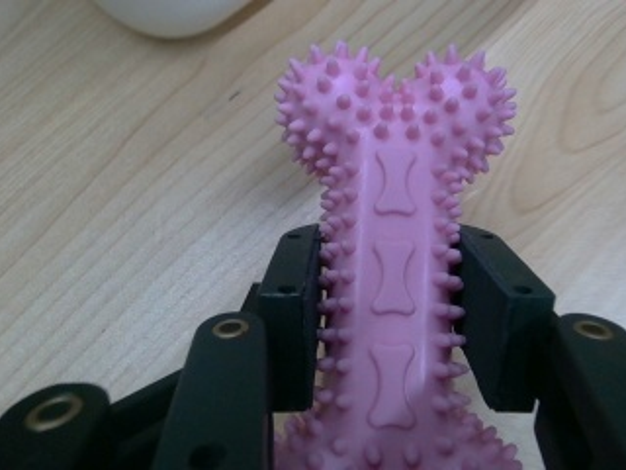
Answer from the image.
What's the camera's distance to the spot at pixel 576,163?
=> Approximately 14.2 centimetres.
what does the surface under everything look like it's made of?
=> it looks like light wood, or something with a wood-grain finish.
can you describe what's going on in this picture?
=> a pink bone-shaped toy covered in little spikes sits between the two dark jaws of a gripper. below them is a pale surface with a wood grain. part of a smooth whitish object pokes in at the top left.
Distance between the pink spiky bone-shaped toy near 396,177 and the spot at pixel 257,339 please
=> Approximately 4.0 centimetres.
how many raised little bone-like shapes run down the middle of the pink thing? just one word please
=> three
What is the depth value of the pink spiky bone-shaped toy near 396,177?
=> Approximately 8.2 centimetres.
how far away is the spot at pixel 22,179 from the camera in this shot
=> Approximately 16.8 centimetres.
